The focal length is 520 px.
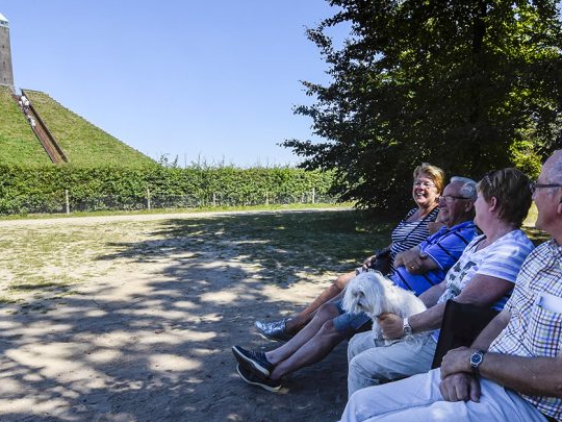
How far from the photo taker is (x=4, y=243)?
14.2 m

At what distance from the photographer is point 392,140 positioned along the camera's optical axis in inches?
467

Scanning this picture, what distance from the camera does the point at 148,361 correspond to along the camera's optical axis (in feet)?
15.8

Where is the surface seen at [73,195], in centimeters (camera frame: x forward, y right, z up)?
(2887, -1083, 71)

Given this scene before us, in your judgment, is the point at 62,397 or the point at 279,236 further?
the point at 279,236

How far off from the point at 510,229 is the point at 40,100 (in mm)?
47881

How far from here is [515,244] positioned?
2627mm

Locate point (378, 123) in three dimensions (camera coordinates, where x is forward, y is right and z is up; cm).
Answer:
(1260, 244, 209)

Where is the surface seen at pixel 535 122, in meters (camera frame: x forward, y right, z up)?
(9.60, 4.90, 1.67)

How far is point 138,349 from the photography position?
5146 millimetres

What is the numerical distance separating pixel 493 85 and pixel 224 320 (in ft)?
21.1

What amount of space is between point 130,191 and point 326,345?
28.4 metres

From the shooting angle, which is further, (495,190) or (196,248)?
(196,248)

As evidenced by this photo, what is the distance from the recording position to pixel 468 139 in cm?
916

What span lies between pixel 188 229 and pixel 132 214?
11.2 meters

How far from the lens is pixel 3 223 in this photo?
21583mm

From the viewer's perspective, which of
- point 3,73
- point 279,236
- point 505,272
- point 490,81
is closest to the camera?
point 505,272

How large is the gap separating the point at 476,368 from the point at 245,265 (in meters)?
7.78

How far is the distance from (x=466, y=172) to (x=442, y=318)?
8.56m

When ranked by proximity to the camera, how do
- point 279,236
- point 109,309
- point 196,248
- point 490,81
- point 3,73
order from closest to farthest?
point 109,309 < point 490,81 < point 196,248 < point 279,236 < point 3,73

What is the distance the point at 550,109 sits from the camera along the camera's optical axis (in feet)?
23.0

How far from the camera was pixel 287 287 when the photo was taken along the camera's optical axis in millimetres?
7747

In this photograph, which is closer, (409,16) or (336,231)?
(409,16)
